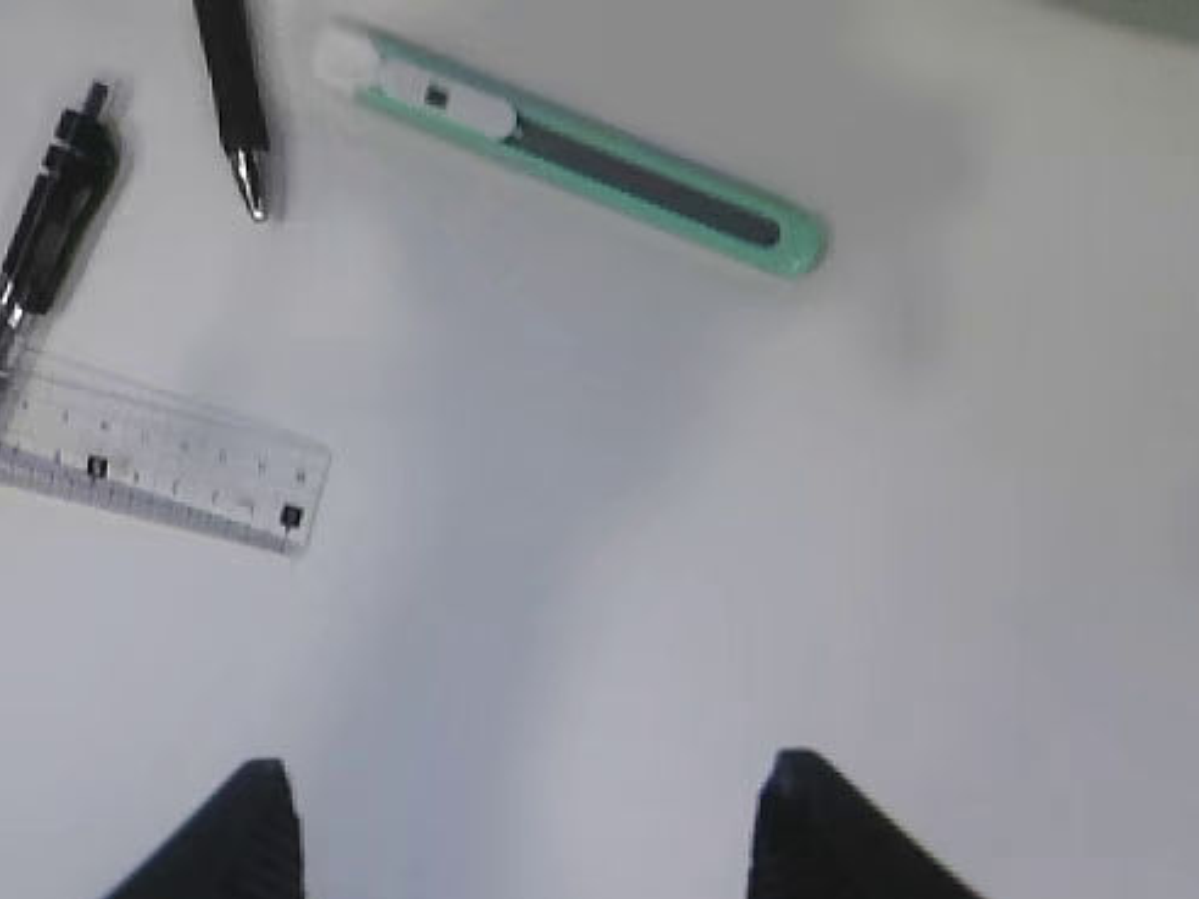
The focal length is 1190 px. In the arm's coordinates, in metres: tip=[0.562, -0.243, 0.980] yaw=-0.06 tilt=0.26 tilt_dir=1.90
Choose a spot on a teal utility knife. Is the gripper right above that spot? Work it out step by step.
Teal utility knife: at (417, 86)
Spot straight below the gripper: (576, 501)
Error right in the picture ≈ -0.038 m
Error up in the picture ≈ 0.101 m
Picture right, in the arm's axes = (cos(yaw), sin(yaw)) = (cos(-0.06), sin(-0.06)) = (0.998, -0.060)
Picture up, in the arm's axes = (-sin(yaw), cos(yaw)) = (0.060, 0.998)
Move = error right × picture right + error up × picture up = -0.038 × (0.998, -0.060) + 0.101 × (0.060, 0.998) = (-0.032, 0.103) m
New position = tip + move = (0.562, -0.243) + (-0.032, 0.103) = (0.530, -0.140) m
Distance to move = √((-0.032)² + 0.103²) = 0.108 m
Lined up (within 0.02 m)? 0.108 ≥ 0.02, so no
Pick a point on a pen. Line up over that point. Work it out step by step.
Pen: at (81, 157)
Spot straight below the gripper: (576, 501)
Error right in the picture ≈ -0.121 m
Error up in the picture ≈ 0.084 m
Picture right, in the arm's axes = (cos(yaw), sin(yaw)) = (cos(-0.06), sin(-0.06)) = (0.998, -0.060)
Picture up, in the arm's axes = (-sin(yaw), cos(yaw)) = (0.060, 0.998)
Move = error right × picture right + error up × picture up = -0.121 × (0.998, -0.060) + 0.084 × (0.060, 0.998) = (-0.116, 0.091) m
New position = tip + move = (0.562, -0.243) + (-0.116, 0.091) = (0.446, -0.152) m
Distance to move = √((-0.116)² + 0.091²) = 0.147 m
Already lined up (within 0.02 m)? 0.147 ≥ 0.02, so no
